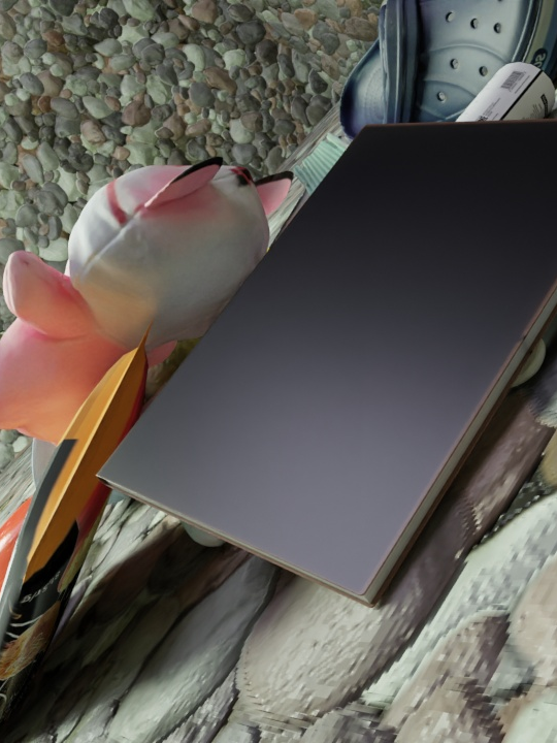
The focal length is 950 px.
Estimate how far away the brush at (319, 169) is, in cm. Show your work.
Edge pixels: (305, 144), (528, 379)
Physical size across the view ≈ 13.8 cm
Size in the image = sqrt((528 - 305)^2 + (379 - 144)^2) = 324 px
Distance from the camera = focal length * physical size / size in the image = 950 * 13.8 / 324 = 40.5 cm
